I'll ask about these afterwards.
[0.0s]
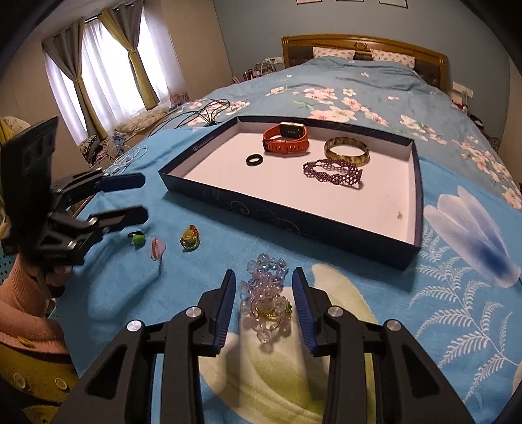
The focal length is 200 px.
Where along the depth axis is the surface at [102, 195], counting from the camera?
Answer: It's about 31.5 cm away.
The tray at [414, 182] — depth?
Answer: Somewhere near 16.4 cm.
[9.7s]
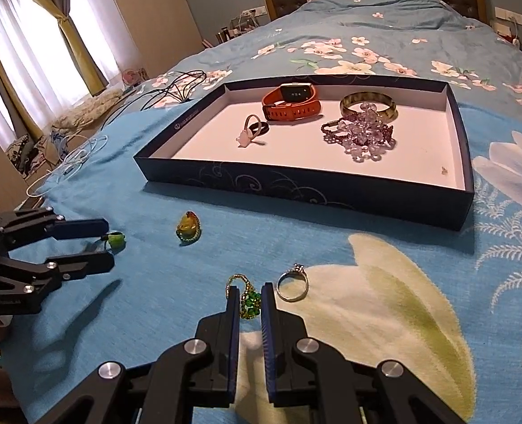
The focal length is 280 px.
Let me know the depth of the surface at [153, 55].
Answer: About 218.2 cm.
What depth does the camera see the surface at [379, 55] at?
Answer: Somewhere near 65.8 cm.
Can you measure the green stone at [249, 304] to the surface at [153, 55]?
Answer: Approximately 276.9 cm.
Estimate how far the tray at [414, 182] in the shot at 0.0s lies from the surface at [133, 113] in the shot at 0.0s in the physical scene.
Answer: Approximately 277.2 cm.
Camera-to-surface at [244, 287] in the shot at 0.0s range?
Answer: Maybe 14.5 cm.
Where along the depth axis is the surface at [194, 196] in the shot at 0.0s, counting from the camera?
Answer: That's 22.5 cm.
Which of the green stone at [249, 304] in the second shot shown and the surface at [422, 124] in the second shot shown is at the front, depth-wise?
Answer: I'd say the green stone at [249, 304] in the second shot shown.
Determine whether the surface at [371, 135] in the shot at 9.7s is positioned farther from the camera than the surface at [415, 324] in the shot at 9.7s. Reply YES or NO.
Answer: YES
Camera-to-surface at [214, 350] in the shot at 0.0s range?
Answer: I'd estimate 6.4 cm.
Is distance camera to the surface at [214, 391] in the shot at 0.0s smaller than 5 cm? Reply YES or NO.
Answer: NO
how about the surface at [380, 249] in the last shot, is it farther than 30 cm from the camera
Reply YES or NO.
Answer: NO
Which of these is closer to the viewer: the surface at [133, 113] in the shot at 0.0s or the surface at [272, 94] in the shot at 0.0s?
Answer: That's the surface at [272, 94] in the shot at 0.0s.
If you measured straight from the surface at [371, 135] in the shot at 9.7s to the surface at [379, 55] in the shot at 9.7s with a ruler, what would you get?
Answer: Looks like 63.9 cm.
